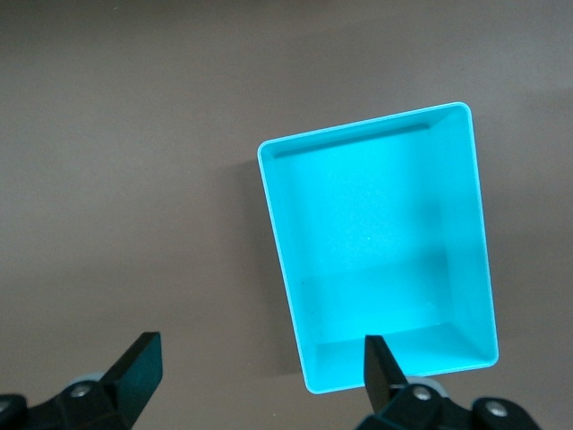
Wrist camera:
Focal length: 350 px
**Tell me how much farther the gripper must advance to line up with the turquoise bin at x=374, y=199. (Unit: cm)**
34 cm

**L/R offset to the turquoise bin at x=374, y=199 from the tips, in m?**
0.14 m right

